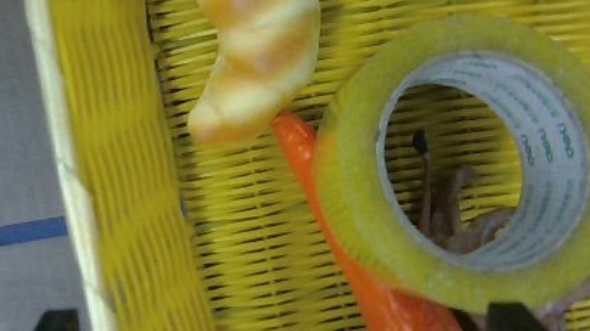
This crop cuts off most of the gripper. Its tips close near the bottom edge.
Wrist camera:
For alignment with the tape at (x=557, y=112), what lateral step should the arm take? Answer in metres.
Looks like 0.114 metres right.
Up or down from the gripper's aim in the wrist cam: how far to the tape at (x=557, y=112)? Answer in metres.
Shift 0.036 metres up to line up.
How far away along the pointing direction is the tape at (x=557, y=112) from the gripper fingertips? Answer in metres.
0.103 metres forward.
